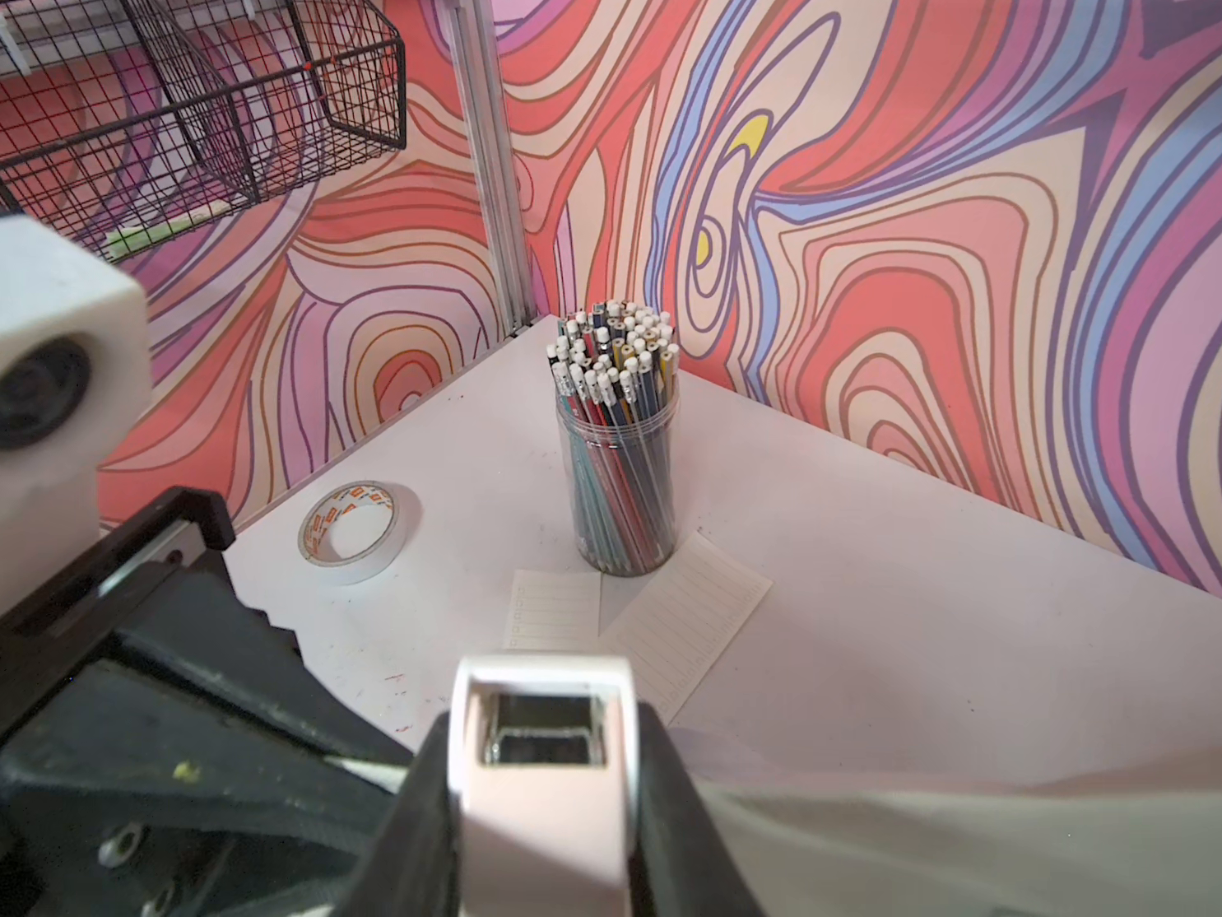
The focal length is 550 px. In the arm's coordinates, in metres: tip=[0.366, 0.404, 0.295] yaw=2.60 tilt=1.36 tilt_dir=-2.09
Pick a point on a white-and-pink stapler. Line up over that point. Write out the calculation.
White-and-pink stapler: at (544, 751)
Spot straight below the gripper: (553, 737)
Offset right in the picture ≈ -0.002 m
Offset up in the picture ≈ -0.005 m
Picture right, in the arm's axes = (cos(yaw), sin(yaw)) = (cos(2.60), sin(2.60)) = (-0.857, 0.516)
Picture up, in the arm's axes = (-sin(yaw), cos(yaw)) = (-0.516, -0.857)
Move = offset right × picture right + offset up × picture up = -0.002 × (-0.857, 0.516) + (-0.005) × (-0.516, -0.857) = (0.004, 0.003) m
Goal = tip + move = (0.366, 0.404) + (0.004, 0.003) = (0.370, 0.407) m
Distance to move = √(0.004² + 0.003²) = 0.005 m
Lined up before moving (within 0.02 m)? 0.005 < 0.02, so yes
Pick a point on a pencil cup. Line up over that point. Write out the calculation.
Pencil cup: at (620, 450)
Spot straight below the gripper: (553, 737)
Offset right in the picture ≈ 0.026 m
Offset up in the picture ≈ 0.227 m
Picture right, in the arm's axes = (cos(yaw), sin(yaw)) = (cos(2.60), sin(2.60)) = (-0.857, 0.516)
Picture up, in the arm's axes = (-sin(yaw), cos(yaw)) = (-0.516, -0.857)
Move = offset right × picture right + offset up × picture up = 0.026 × (-0.857, 0.516) + 0.227 × (-0.516, -0.857) = (-0.139, -0.181) m
Goal = tip + move = (0.366, 0.404) + (-0.139, -0.181) = (0.227, 0.223) m
Distance to move = √((-0.139)² + (-0.181)²) = 0.228 m
Lined up before moving (within 0.02 m)? 0.228 ≥ 0.02, so no
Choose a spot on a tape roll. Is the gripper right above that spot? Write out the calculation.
Tape roll: at (350, 528)
Spot straight below the gripper: (553, 737)
Offset right in the picture ≈ -0.213 m
Offset up in the picture ≈ 0.288 m
Picture right, in the arm's axes = (cos(yaw), sin(yaw)) = (cos(2.60), sin(2.60)) = (-0.857, 0.516)
Picture up, in the arm's axes = (-sin(yaw), cos(yaw)) = (-0.516, -0.857)
Move = offset right × picture right + offset up × picture up = -0.213 × (-0.857, 0.516) + 0.288 × (-0.516, -0.857) = (0.034, -0.357) m
Goal = tip + move = (0.366, 0.404) + (0.034, -0.357) = (0.400, 0.047) m
Distance to move = √(0.034² + (-0.357)²) = 0.359 m
Lined up (within 0.02 m)? 0.359 ≥ 0.02, so no
